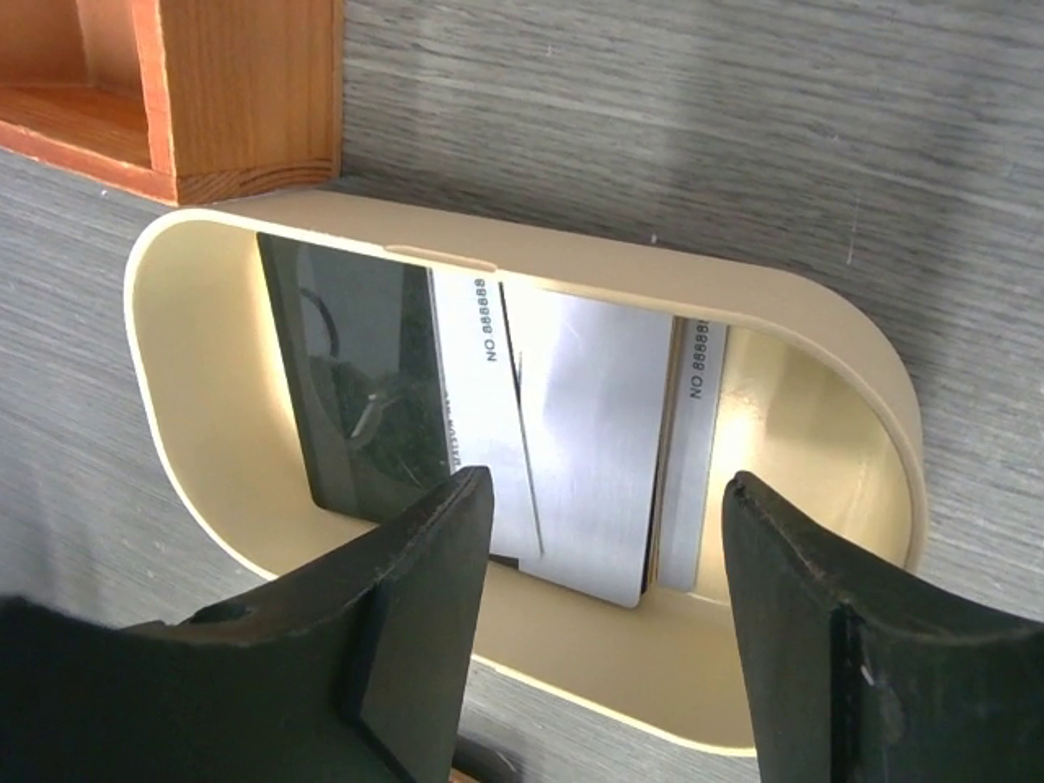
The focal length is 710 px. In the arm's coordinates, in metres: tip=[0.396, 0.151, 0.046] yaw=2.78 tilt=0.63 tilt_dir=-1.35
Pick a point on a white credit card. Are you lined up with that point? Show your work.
White credit card: at (468, 305)
Where the gripper would land if it went straight down: (635, 448)
Offset right in the image ≈ -0.043 m
Offset up in the image ≈ 0.031 m
Image right, in the arm's axes = (cos(yaw), sin(yaw)) = (cos(2.78), sin(2.78)) = (-0.935, 0.354)
Image up, in the arm's axes = (-sin(yaw), cos(yaw)) = (-0.354, -0.935)
Move = offset right * image right + offset up * image up = -0.043 * (-0.935, 0.354) + 0.031 * (-0.354, -0.935) = (0.029, -0.044) m
Target = tip + move = (0.396, 0.151) + (0.029, -0.044) = (0.425, 0.107) m
Distance to move = sqrt(0.029^2 + (-0.044)^2) = 0.053 m
Lined up (within 0.02 m)? 0.053 >= 0.02, so no
